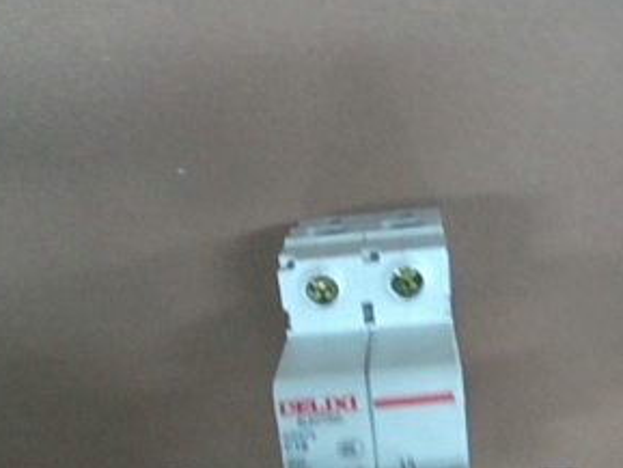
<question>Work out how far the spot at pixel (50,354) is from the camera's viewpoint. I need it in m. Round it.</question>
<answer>Maybe 0.23 m.</answer>
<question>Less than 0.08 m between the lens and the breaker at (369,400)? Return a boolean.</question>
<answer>false</answer>
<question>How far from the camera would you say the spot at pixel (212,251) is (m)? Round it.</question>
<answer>The depth is 0.22 m.</answer>
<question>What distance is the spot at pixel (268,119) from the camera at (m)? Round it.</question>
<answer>It's 0.21 m away.</answer>
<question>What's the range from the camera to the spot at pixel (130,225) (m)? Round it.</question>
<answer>Around 0.22 m.</answer>
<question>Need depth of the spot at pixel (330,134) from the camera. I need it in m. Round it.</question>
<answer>Roughly 0.21 m from the viewpoint.</answer>
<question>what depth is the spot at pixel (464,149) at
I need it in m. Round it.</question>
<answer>0.21 m from the camera.</answer>
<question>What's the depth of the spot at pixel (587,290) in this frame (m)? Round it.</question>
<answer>Estimated at 0.21 m.</answer>
